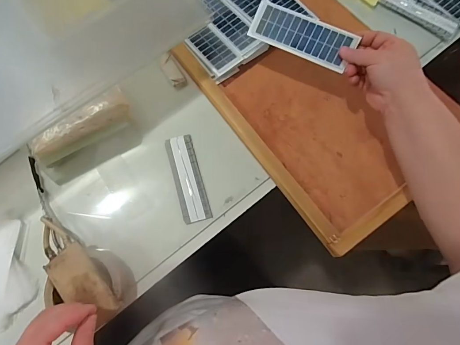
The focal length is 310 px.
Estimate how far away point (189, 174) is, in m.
0.460
